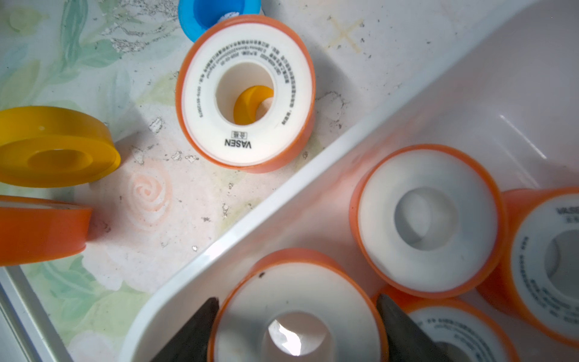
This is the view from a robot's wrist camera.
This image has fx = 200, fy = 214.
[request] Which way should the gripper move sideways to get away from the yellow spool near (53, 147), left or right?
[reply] right
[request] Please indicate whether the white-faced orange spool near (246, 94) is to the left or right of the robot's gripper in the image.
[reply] left
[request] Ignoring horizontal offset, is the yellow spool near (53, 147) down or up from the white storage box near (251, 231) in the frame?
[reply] up
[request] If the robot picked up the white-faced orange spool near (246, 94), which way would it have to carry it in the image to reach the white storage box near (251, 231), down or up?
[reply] down
